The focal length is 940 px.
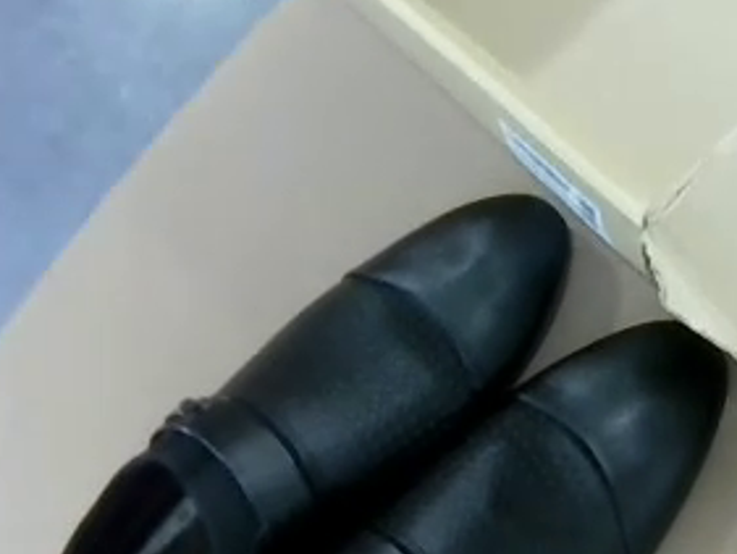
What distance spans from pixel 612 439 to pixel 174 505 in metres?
0.169

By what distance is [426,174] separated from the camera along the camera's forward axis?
0.426 meters

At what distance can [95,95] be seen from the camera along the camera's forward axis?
5.219 feet

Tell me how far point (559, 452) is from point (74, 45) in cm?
150.0

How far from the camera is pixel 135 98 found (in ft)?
5.118

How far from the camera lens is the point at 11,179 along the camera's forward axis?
5.341 ft

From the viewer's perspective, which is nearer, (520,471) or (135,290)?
(520,471)

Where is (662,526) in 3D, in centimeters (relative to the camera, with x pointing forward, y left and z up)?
(34.8, -11.3, -9.8)

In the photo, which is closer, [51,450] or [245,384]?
[245,384]

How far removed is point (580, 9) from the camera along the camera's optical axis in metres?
0.412

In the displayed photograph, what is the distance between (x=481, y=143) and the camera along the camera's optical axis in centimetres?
42.0

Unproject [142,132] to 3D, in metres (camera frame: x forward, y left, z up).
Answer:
(1.541, 0.379, 0.238)

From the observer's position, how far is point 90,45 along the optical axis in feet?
5.306

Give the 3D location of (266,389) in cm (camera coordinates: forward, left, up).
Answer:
(36.5, 4.0, -4.3)

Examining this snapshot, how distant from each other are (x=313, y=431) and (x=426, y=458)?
0.151 feet

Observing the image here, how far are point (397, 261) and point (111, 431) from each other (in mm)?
181

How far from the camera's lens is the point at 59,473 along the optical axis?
1.548 feet

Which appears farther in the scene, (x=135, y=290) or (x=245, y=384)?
(x=135, y=290)

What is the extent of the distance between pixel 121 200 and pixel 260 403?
0.175 metres

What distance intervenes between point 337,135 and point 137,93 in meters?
1.201

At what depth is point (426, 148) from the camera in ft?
1.405

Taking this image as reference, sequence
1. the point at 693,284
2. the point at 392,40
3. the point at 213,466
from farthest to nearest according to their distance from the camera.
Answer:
the point at 392,40
the point at 213,466
the point at 693,284

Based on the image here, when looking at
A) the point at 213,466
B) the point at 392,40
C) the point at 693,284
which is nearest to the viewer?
the point at 693,284
